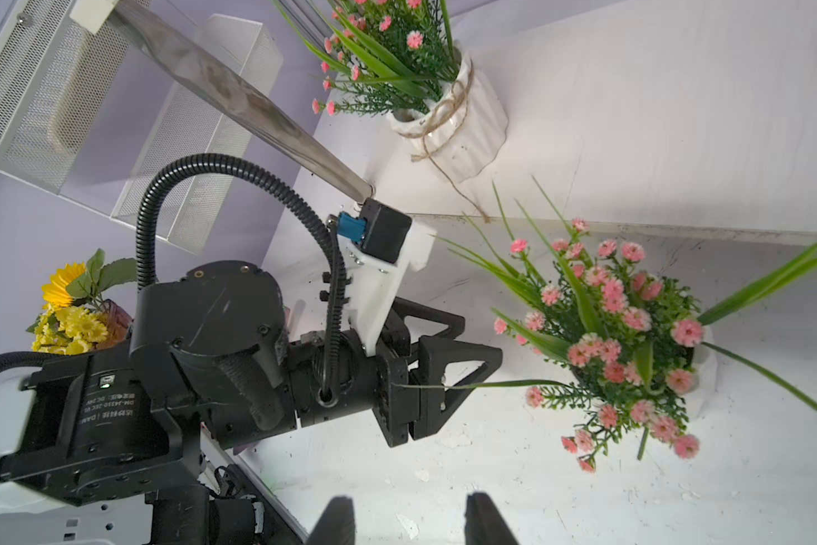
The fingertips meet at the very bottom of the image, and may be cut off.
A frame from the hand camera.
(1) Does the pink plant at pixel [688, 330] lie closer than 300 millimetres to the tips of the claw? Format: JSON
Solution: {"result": true}
